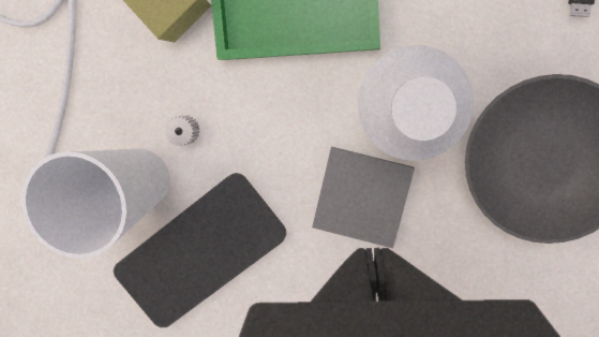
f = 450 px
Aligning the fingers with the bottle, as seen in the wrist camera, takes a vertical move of 1.9in up.
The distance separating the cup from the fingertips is 11.6in.
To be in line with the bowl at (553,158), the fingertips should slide 6.2in right.
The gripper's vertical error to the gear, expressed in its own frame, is 0.4in up.
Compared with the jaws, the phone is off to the left.
